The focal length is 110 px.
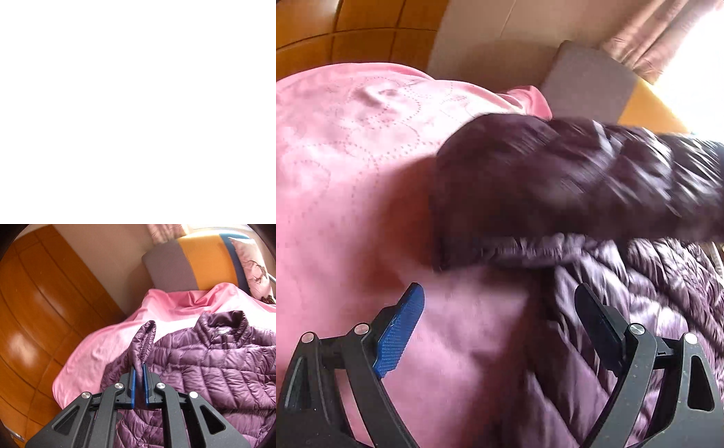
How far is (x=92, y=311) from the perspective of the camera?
126.6 centimetres

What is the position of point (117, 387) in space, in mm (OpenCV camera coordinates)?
(-16, 38, 77)

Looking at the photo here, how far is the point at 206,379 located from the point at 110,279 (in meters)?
1.542

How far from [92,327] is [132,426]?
126.7 cm

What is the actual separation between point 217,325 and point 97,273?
1587mm

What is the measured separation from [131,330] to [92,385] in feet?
1.037

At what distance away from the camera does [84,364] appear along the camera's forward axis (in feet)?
1.829

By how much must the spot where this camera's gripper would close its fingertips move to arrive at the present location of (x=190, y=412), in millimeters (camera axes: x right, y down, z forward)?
(34, 13, -77)

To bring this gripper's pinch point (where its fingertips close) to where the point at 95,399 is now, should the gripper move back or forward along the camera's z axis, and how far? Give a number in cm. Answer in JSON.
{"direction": "back", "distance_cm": 6.2}

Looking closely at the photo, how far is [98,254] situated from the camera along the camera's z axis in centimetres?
99.4

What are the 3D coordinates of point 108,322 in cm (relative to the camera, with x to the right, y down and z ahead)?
(-42.5, -25.4, 146.7)

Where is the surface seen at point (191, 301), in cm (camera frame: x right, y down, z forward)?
(41.0, -29.4, 71.5)

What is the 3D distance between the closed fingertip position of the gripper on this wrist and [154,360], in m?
0.167

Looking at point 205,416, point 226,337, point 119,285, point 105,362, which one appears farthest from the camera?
point 119,285

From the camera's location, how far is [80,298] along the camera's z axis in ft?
3.658

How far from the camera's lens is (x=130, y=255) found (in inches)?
36.54

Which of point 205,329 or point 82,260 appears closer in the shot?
point 205,329

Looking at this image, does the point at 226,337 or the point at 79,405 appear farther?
the point at 226,337

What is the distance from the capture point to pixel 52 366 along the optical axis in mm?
816

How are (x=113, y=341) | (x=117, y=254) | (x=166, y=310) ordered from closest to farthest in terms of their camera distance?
(x=113, y=341)
(x=166, y=310)
(x=117, y=254)

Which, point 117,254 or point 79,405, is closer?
point 79,405

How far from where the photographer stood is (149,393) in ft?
0.243

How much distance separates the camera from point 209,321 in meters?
0.262

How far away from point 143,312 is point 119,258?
0.904m

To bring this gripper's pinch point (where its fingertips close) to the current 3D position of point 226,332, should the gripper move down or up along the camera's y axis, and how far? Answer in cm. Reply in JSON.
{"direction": "up", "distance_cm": 5.5}

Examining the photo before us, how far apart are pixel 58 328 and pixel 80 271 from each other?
0.843 metres

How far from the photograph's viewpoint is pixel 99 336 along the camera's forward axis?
686 millimetres
